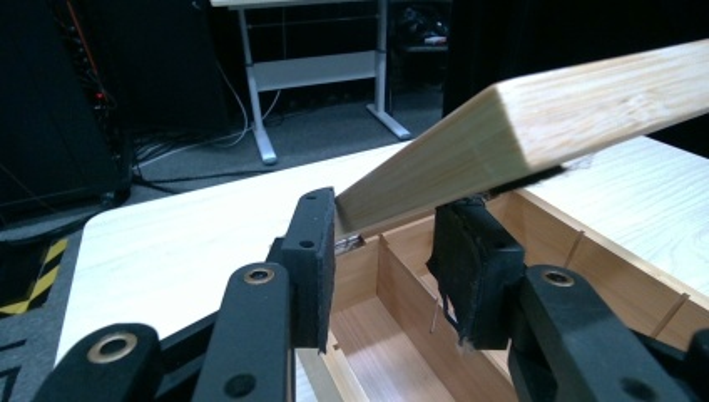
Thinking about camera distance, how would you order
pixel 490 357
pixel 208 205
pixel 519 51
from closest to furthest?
1. pixel 490 357
2. pixel 208 205
3. pixel 519 51

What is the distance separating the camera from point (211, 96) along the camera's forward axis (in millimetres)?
1852

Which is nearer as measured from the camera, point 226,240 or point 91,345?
point 91,345

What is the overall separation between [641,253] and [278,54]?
1.97 meters

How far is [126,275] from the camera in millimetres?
346

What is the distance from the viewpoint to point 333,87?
2.57 meters

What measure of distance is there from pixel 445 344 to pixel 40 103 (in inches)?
64.42

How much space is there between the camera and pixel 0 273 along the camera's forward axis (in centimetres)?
120.9

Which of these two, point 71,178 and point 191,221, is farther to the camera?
point 71,178

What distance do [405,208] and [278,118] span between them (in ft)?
7.90

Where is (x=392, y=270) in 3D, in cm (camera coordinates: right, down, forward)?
(2.8, 5.2, 27.2)

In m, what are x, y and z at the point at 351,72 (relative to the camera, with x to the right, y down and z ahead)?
(-0.016, -0.769, 2.175)

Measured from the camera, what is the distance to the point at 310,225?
84mm

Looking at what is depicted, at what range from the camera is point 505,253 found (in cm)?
7.4

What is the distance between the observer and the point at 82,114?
135.5 centimetres

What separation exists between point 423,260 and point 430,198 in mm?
257

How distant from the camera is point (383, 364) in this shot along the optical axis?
26.7 centimetres
